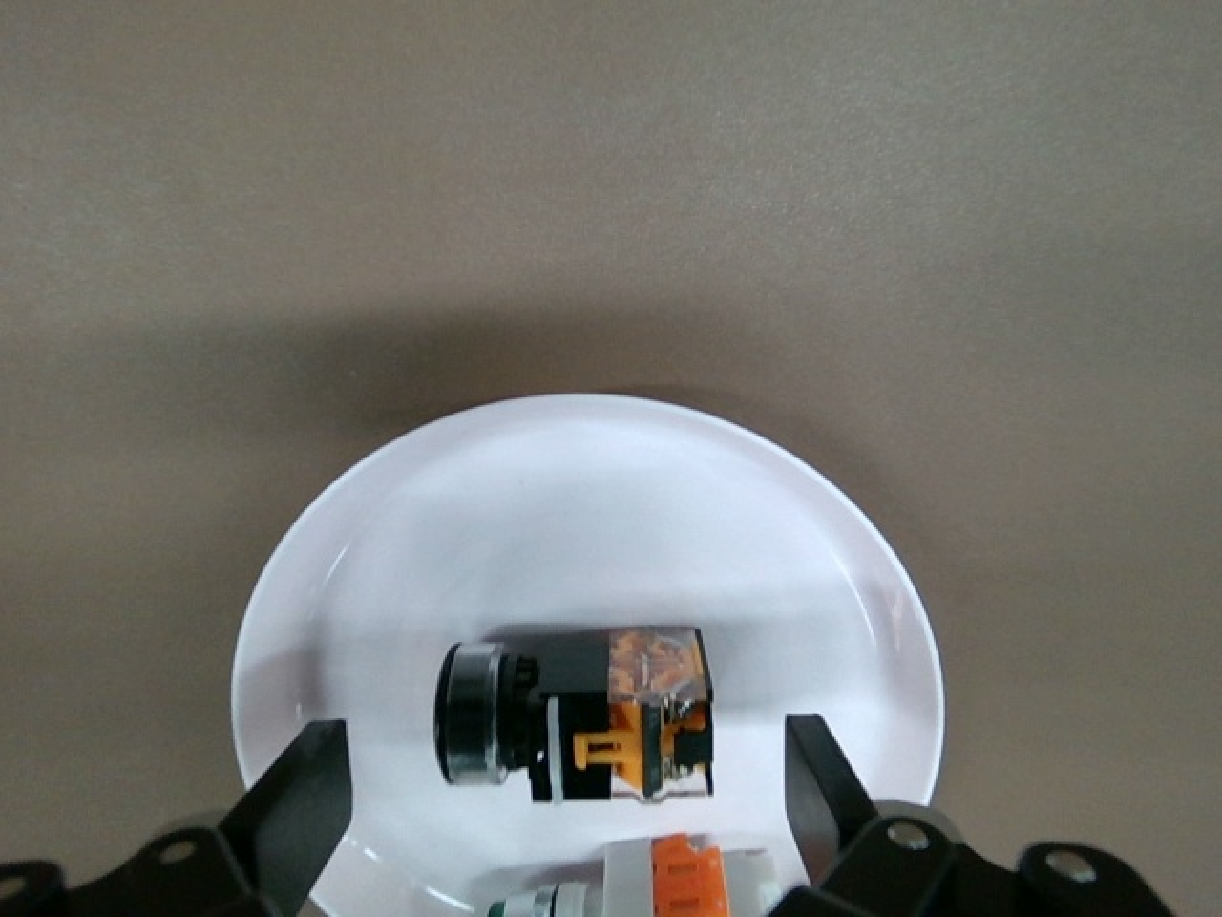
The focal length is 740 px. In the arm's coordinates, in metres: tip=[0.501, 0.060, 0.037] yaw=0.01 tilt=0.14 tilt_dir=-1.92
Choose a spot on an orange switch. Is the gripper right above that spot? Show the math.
Orange switch: at (575, 717)
Spot straight below the gripper: (569, 708)
Error right in the picture ≈ 0.001 m
Error up in the picture ≈ -0.003 m
Picture right, in the arm's axes = (cos(yaw), sin(yaw)) = (cos(0.01), sin(0.01)) = (1.000, 0.010)
Picture up, in the arm's axes = (-sin(yaw), cos(yaw)) = (-0.010, 1.000)
Move = error right · picture right + error up · picture up = 0.001 · (1.000, 0.010) + (-0.003) · (-0.010, 1.000) = (0.001, -0.003) m
Goal = tip + move = (0.501, 0.060) + (0.001, -0.003) = (0.502, 0.057) m
Length of the move = √(0.001² + (-0.003)²) = 0.003 m
Lined up (within 0.02 m)? 0.003 < 0.02, so yes
